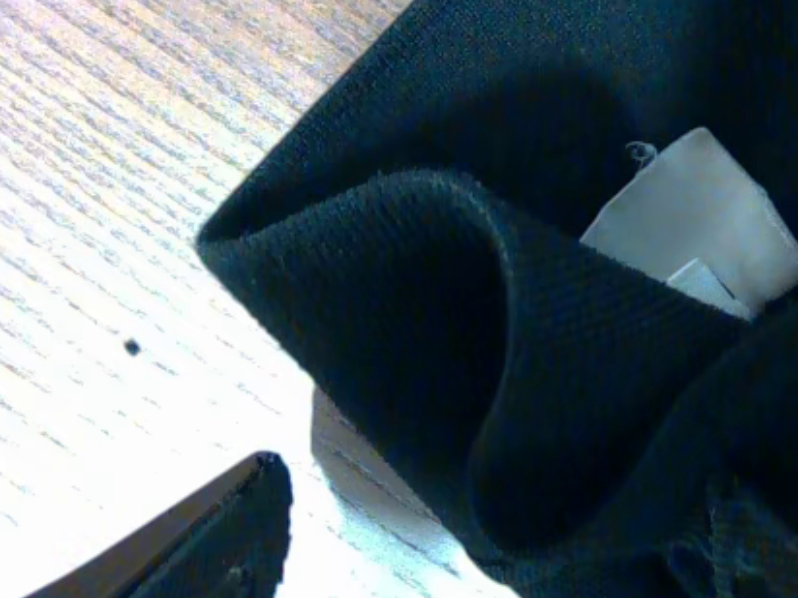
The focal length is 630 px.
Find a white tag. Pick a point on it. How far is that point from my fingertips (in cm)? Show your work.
Where the fingertips would meet: pixel (484, 486), depth: about 9.5 cm
White tag: pixel (690, 223), depth: about 9.1 cm
Forward = object depth - fingertip depth = 9.1 - 9.5 = -0.4 cm
Right of the fingertips: about 3.0 cm
Down from the fingertips: about -3.9 cm
Distance = sqrt(forward^2 + right^2 + down^2) = sqrt((-0.4)^2 + 3.0^2 + (-3.9)^2) = 4.9 cm
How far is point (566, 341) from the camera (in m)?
0.084
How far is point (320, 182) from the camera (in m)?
0.091
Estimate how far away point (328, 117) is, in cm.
8.9
